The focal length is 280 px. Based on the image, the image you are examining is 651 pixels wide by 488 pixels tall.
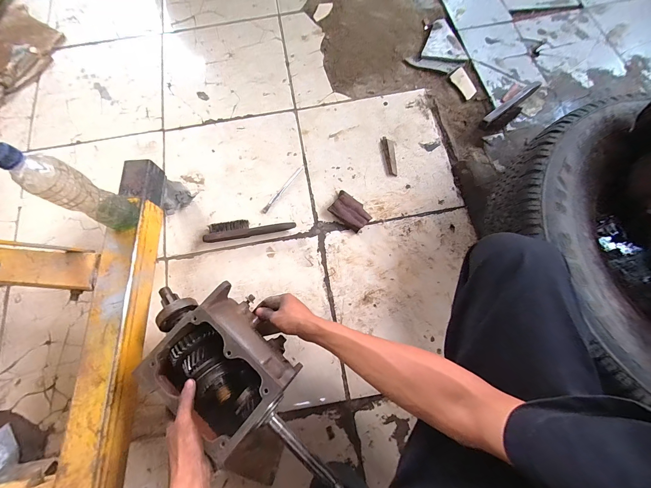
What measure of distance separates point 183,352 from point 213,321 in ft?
0.256

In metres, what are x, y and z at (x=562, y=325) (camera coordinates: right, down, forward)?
(0.281, 0.096, 0.332)

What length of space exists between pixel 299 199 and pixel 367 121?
31.7cm

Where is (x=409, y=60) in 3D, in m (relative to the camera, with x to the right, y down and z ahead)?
(0.265, -0.581, 0.888)

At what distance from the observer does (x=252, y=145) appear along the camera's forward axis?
0.822m

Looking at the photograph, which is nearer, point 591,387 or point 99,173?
point 591,387

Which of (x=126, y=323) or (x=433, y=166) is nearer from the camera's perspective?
(x=126, y=323)

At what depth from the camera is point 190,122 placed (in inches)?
33.46

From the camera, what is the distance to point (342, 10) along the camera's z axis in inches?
38.18

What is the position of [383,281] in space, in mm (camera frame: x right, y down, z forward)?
(144, 93, 695)

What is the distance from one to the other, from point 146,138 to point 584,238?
43.27 inches

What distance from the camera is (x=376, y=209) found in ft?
2.458

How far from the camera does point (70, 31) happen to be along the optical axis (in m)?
0.965

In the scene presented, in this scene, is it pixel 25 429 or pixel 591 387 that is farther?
pixel 25 429

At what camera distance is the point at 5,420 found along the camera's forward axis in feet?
2.083

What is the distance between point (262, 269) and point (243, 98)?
0.544 m

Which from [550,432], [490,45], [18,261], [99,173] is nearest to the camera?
[550,432]

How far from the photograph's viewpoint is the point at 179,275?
71.6 centimetres

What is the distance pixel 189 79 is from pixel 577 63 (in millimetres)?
1196

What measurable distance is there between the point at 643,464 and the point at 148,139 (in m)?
1.086

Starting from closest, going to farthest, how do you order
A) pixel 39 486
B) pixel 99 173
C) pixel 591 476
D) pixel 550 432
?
pixel 591 476
pixel 550 432
pixel 39 486
pixel 99 173

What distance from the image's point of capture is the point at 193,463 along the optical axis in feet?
1.257

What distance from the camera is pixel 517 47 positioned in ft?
2.882
